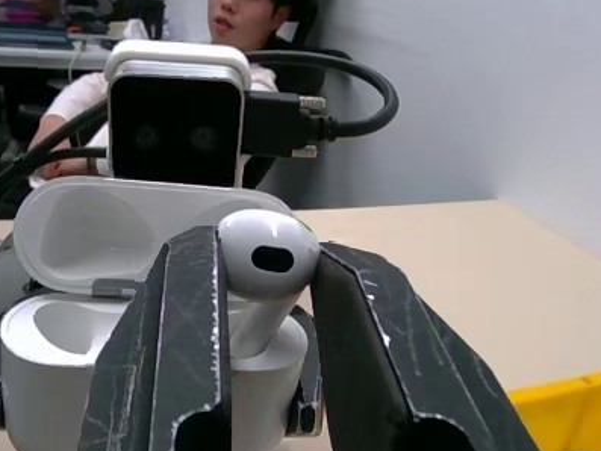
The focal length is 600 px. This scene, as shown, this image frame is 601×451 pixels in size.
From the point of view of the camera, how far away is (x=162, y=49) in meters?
0.174

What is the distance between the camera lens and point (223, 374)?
61 millimetres

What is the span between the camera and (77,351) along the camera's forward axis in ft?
0.449

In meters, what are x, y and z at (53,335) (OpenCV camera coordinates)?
(-0.059, 0.026, 0.135)

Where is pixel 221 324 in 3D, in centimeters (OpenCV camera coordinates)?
(-0.9, 1.1, 6.8)

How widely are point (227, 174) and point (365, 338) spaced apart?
123 millimetres

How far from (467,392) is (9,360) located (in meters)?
0.094

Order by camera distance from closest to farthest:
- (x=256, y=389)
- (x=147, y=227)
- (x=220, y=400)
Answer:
(x=220, y=400), (x=256, y=389), (x=147, y=227)

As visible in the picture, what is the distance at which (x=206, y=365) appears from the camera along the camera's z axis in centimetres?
6.2

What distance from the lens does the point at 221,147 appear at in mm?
183

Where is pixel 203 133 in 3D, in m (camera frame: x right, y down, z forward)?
(-0.030, -0.028, 0.180)

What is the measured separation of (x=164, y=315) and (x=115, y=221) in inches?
3.53

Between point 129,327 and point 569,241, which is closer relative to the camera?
point 129,327

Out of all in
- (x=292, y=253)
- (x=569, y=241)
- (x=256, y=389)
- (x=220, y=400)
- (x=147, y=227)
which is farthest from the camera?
(x=569, y=241)

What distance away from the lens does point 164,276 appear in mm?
77

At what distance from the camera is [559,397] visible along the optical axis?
1.266 feet

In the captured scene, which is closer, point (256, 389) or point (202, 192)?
point (256, 389)

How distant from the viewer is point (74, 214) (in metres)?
0.146

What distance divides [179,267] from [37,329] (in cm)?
6.9

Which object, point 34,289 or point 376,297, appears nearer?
point 376,297

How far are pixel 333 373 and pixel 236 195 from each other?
89mm

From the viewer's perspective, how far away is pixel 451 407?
0.064 metres

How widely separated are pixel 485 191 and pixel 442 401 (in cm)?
92.7
